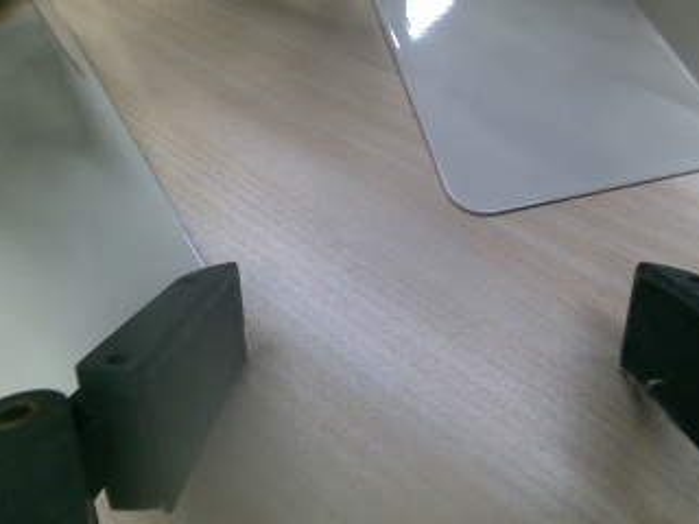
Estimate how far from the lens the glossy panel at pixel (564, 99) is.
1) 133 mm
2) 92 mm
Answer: 1
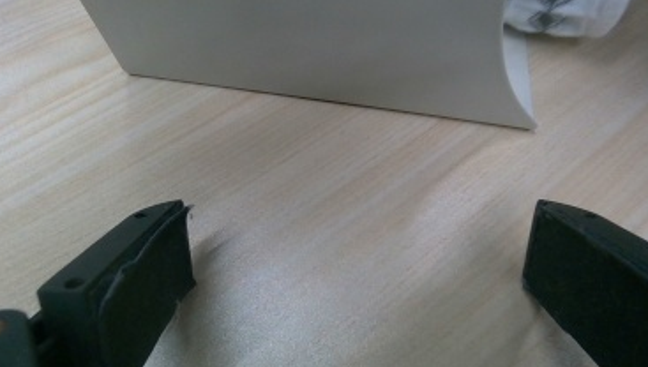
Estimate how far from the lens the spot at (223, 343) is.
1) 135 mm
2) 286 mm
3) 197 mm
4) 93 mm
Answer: 4
